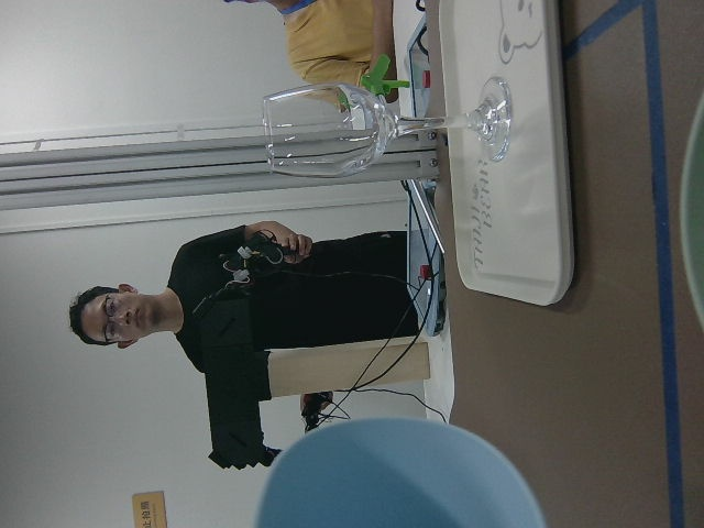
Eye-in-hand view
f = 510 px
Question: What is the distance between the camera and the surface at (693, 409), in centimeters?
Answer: about 24.0 cm

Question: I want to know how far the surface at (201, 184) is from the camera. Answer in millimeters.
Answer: about 597 mm

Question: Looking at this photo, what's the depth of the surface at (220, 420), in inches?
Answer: about 47.8 in

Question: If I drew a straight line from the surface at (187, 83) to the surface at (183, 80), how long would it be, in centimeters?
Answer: about 2.3 cm

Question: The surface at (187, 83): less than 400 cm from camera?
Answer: yes

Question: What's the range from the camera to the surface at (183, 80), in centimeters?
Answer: about 242.3 cm

